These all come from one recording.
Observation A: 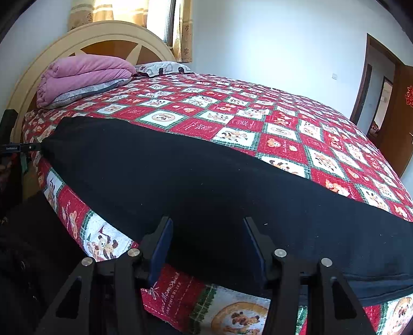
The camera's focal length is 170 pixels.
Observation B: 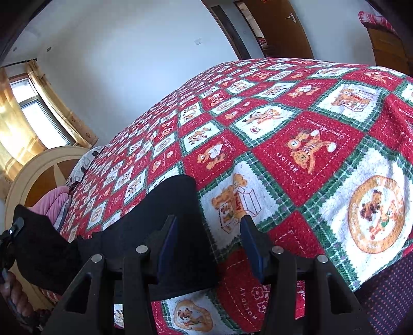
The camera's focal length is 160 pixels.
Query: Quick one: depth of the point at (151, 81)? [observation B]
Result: 192.5 centimetres
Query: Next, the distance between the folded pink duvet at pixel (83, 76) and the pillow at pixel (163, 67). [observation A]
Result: 73.3 centimetres
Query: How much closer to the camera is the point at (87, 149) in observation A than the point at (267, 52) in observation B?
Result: 274.7 centimetres
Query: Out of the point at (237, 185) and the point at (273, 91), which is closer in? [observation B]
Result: the point at (237, 185)
